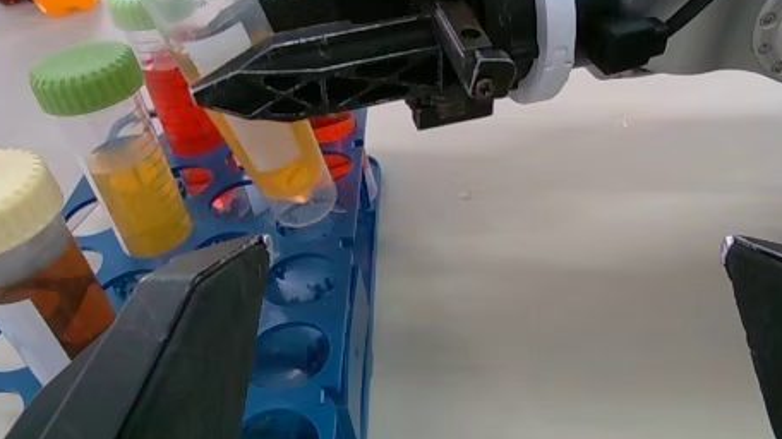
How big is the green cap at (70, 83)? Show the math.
True size ≈ 3.3 cm
Endpoints: (35, 95), (136, 61)
Size in the image = √((136 − 35)² + (95 − 61)²) = 107 px
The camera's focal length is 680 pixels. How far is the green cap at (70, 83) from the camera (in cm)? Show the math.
Depth = focal length × true size / size in the image = 680 × 3.3 / 107 = 21.0 cm
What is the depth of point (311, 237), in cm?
25.9
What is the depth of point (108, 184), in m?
0.237
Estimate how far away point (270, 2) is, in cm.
24.5
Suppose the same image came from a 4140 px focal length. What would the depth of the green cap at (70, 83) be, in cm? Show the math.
Depth = focal length × true size / size in the image = 4140 × 3.3 / 107 = 127.7 cm
